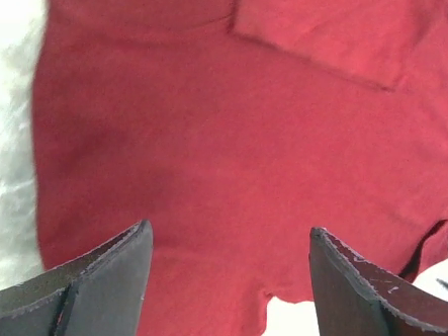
[request] Robot, how far forward along the gripper's pointing direction is the t-shirt seen at (x=239, y=95) from your fingertips?
A: 123 mm B: 225 mm C: 412 mm
[reply] A
